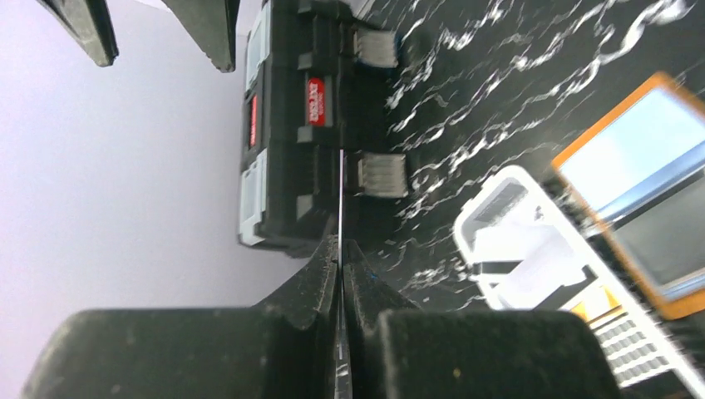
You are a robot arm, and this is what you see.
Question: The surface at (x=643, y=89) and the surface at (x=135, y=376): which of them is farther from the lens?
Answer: The surface at (x=643, y=89).

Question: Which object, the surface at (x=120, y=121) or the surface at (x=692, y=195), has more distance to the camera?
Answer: The surface at (x=120, y=121).

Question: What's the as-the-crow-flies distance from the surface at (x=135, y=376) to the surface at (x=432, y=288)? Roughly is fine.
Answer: 482 millimeters.

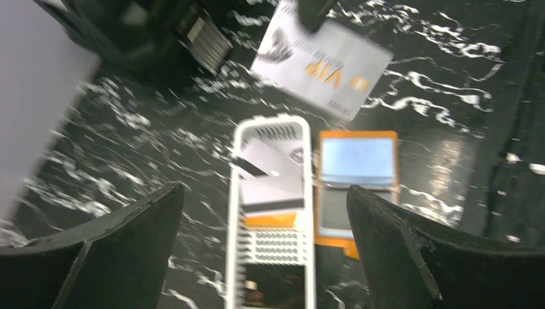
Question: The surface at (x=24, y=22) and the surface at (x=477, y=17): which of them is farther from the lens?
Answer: The surface at (x=24, y=22).

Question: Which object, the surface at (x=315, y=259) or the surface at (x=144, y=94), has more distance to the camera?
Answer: The surface at (x=144, y=94).

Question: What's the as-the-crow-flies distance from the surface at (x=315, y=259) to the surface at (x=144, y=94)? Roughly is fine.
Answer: 421 millimeters.

